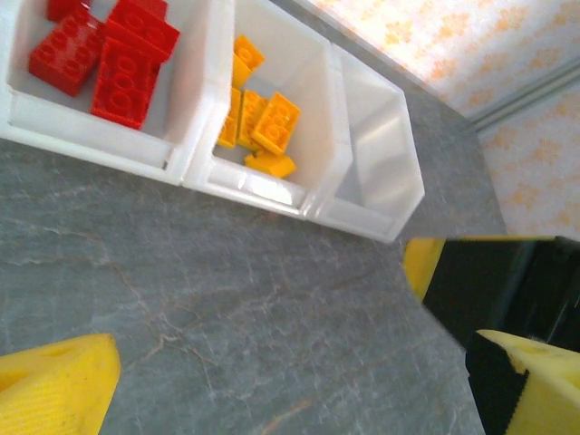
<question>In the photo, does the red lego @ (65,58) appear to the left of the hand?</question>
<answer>Yes.</answer>
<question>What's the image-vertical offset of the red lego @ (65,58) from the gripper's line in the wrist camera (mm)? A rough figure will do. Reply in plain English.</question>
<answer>To bring the jaws onto the red lego @ (65,58) vertically in the wrist view, the gripper should travel 65 mm up.</answer>
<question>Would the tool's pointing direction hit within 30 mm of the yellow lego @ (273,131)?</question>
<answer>Yes.</answer>
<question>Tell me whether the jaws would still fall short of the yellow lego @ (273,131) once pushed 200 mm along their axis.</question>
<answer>Yes.</answer>
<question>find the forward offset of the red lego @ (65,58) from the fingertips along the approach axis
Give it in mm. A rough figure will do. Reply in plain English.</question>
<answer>The forward offset of the red lego @ (65,58) from the gripper's fingertips along the approach axis is 200 mm.</answer>
